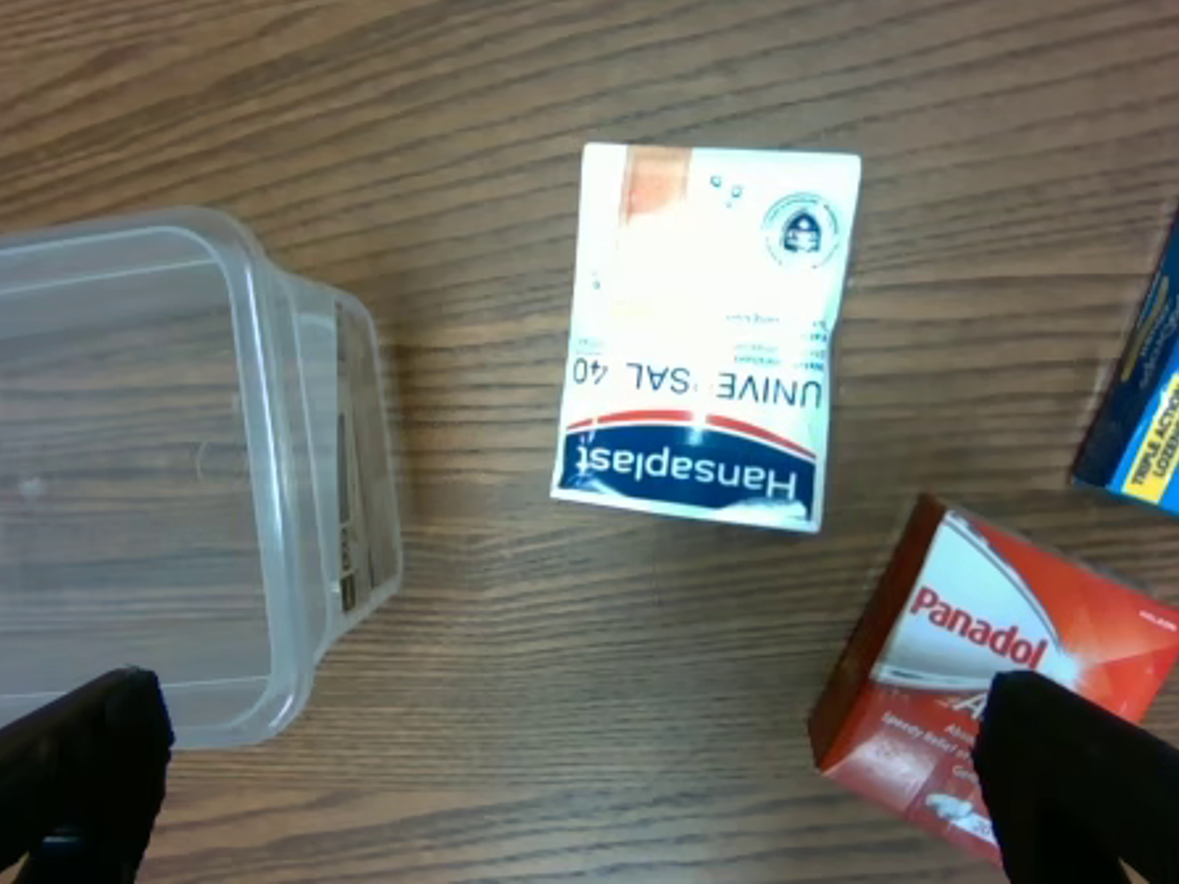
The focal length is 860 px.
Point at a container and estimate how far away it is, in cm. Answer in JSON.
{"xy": [61, 480], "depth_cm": 32.9}
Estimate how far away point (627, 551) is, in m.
0.288
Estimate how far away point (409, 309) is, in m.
0.301
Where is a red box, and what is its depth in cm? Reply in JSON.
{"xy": [985, 609], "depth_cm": 23.9}
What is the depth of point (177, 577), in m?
0.321
